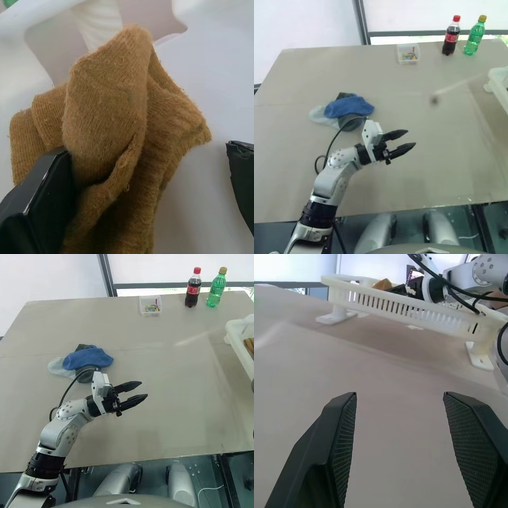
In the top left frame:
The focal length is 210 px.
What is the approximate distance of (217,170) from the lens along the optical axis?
3.85 inches

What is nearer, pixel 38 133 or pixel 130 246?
pixel 130 246

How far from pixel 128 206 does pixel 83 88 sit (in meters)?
0.045

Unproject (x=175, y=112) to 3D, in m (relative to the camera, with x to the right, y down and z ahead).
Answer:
(0.021, -0.006, 0.089)

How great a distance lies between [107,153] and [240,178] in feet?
0.179

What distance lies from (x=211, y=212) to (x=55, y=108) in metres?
0.085

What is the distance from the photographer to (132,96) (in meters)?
0.077

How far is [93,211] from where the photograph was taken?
0.237 feet

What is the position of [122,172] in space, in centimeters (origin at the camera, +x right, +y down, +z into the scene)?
(-0.2, 1.6, 7.1)

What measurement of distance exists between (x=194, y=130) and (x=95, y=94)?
0.046 metres

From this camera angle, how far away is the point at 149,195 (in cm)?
7.6

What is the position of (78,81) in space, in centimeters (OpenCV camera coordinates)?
(-1.7, -1.6, 7.4)

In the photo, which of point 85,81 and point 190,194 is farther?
point 190,194

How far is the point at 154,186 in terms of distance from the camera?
78mm

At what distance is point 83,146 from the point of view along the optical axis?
0.076 m

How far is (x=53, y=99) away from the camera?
0.334ft

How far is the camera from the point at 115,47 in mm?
78

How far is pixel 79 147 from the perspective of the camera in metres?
0.077

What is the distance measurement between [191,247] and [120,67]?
0.253ft
